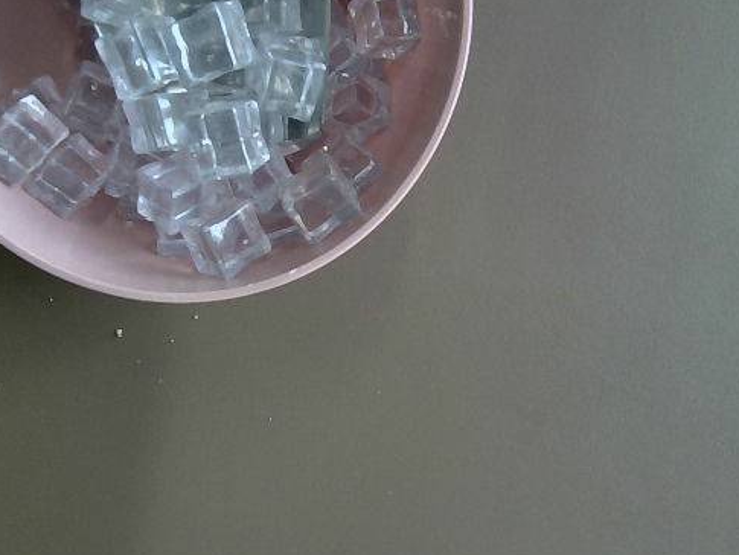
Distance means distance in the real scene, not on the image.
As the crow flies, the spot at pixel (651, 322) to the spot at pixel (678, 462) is 7 cm.
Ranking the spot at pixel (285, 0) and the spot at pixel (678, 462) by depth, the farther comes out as the spot at pixel (678, 462).
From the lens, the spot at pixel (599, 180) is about 33 cm away.
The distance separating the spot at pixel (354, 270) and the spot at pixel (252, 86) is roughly 12 cm.
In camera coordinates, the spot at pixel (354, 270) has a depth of 33 cm.
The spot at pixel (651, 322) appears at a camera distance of 34 cm.
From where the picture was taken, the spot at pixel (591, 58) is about 33 cm away.
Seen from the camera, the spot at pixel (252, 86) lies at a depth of 24 cm.
